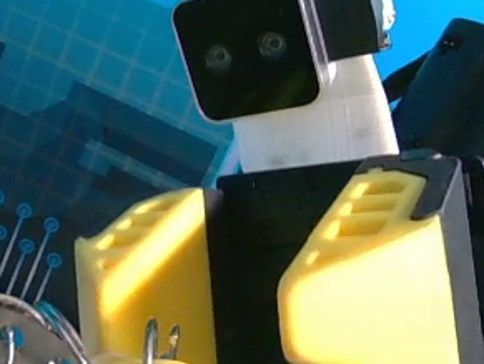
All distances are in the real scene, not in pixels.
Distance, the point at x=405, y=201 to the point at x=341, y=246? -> Approx. 2.5 cm.
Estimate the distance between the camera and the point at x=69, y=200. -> Approx. 71.8 cm.
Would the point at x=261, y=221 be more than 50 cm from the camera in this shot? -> No.
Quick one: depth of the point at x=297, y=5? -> Approx. 19.1 cm.
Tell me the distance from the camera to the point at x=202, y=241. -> Approx. 18.8 cm.
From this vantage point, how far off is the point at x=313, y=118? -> Approx. 20.4 cm.
